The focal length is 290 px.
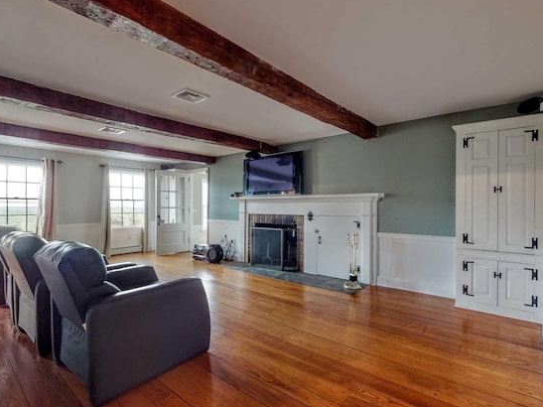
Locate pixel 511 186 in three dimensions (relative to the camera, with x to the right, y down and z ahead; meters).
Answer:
(2.59, -0.19, 2.95)

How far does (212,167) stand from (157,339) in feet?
17.5

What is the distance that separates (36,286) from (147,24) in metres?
2.13

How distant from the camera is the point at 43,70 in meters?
2.73

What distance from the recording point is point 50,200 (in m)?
6.18

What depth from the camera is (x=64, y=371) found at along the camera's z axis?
7.16 ft

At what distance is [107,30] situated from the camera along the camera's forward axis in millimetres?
2041

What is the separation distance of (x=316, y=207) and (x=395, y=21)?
10.9 ft

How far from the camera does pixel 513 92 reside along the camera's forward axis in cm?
288

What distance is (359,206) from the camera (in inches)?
173

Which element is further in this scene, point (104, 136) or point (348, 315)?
point (104, 136)

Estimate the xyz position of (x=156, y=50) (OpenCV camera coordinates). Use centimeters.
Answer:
(-88, -119, 231)

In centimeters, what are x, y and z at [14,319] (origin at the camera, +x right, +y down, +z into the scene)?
(-248, 112, 298)

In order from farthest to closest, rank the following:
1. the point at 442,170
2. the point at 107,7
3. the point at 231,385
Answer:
the point at 442,170 > the point at 231,385 > the point at 107,7

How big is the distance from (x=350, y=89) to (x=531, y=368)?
2.80 meters

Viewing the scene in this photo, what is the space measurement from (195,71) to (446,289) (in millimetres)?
3868

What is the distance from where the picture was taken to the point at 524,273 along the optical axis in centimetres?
287

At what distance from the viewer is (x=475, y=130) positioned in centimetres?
316

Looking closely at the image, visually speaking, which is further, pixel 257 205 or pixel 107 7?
pixel 257 205

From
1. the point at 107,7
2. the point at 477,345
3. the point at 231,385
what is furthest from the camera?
the point at 477,345

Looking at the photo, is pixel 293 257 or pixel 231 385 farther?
pixel 293 257

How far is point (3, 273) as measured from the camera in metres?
3.56

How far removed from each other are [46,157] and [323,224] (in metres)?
5.73
